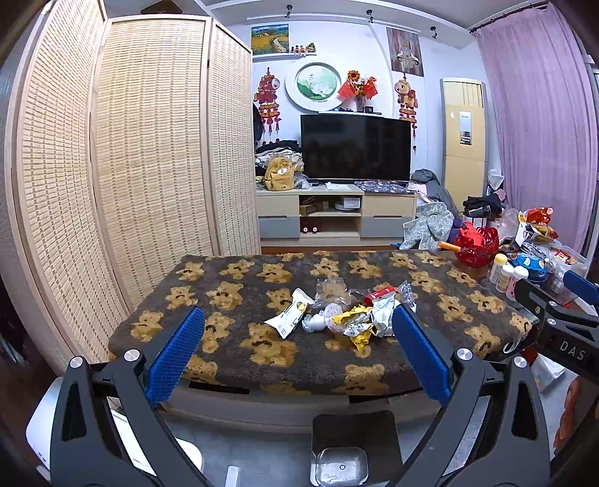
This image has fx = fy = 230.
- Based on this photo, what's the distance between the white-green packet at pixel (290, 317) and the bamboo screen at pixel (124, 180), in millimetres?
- 736 mm
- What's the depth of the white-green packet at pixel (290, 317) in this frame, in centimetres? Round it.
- 49 cm
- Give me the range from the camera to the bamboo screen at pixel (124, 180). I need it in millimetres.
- 629 mm
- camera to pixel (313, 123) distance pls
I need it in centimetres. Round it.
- 194 cm
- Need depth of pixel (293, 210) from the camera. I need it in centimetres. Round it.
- 185 cm
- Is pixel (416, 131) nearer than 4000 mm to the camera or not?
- yes
